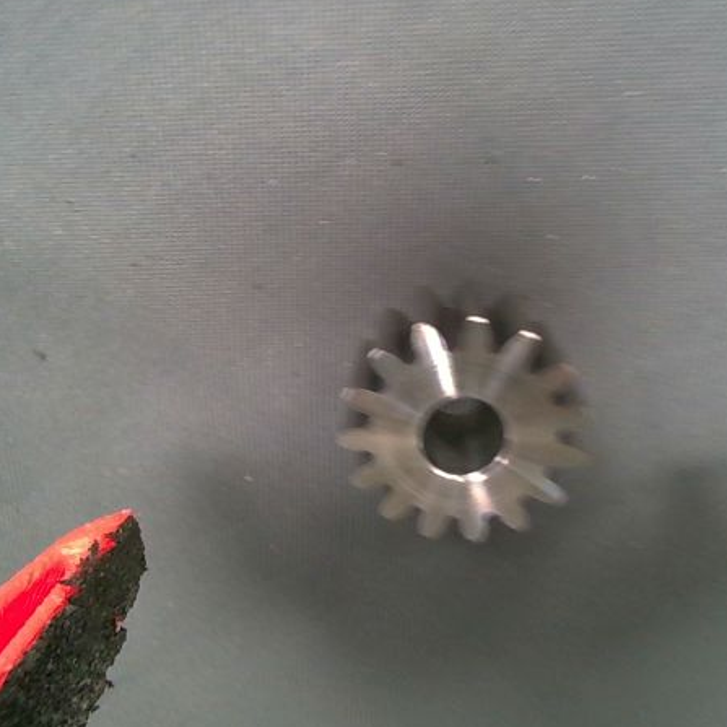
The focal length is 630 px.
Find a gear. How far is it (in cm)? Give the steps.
Pixel: (461, 436)
Edge pixels: (342, 446), (581, 413)
Size in pixels = √((581 − 342)² + (446 − 413)²) = 241 px
Real size ≈ 4.2 cm
Depth = focal length × real size ÷ size in pixels = 630 × 4.2 ÷ 241 = 11.0 cm
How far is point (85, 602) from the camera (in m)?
0.079
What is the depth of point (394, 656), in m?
0.156
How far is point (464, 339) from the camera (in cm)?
10.4
